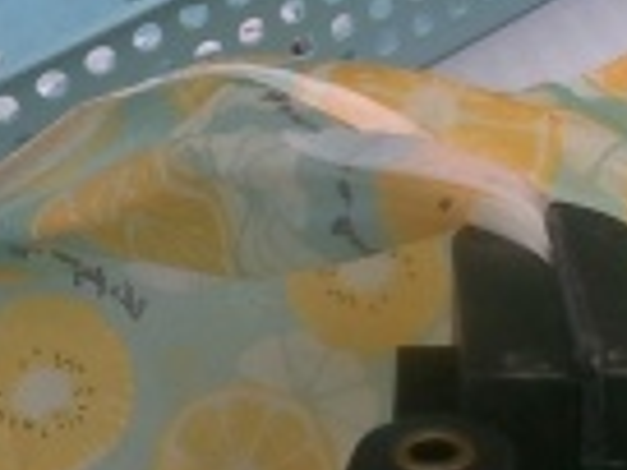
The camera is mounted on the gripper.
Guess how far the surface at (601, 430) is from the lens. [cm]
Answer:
7.7 centimeters
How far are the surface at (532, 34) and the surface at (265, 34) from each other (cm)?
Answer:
10.9 centimeters
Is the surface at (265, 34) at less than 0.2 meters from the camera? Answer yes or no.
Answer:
No
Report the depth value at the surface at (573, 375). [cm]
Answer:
7.9 centimeters
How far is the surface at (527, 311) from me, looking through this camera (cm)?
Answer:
9.0 centimeters
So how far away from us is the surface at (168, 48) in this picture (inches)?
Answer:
11.8 inches
